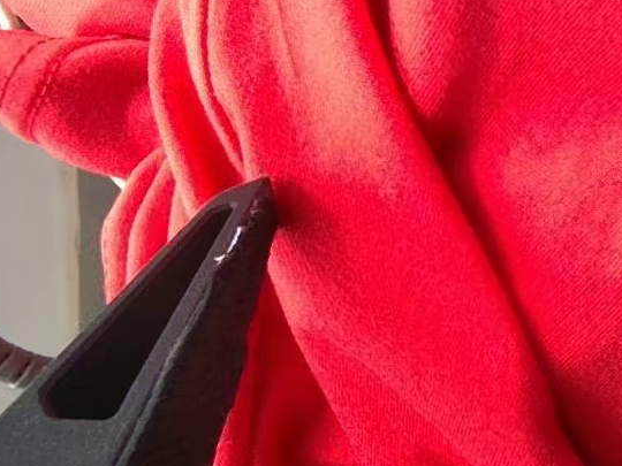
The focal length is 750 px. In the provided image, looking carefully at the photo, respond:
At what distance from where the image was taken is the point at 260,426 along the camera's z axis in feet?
0.47

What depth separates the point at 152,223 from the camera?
0.17 meters

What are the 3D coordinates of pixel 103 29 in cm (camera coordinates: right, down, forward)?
(-4.8, -4.9, 19.7)

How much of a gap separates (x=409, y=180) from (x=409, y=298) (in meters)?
0.02

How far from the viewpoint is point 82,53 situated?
0.629 feet

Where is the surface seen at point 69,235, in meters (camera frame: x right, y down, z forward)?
(-0.220, 0.002, 0.772)

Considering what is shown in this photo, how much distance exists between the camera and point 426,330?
109mm

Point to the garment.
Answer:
(480,24)

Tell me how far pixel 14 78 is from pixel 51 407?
0.13 metres

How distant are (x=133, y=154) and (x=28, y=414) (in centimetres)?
11.8

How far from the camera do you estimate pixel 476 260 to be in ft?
0.35

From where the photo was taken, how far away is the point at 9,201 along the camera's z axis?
0.65 metres

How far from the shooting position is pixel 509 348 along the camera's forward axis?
10.4cm

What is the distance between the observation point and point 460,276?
10.8 cm
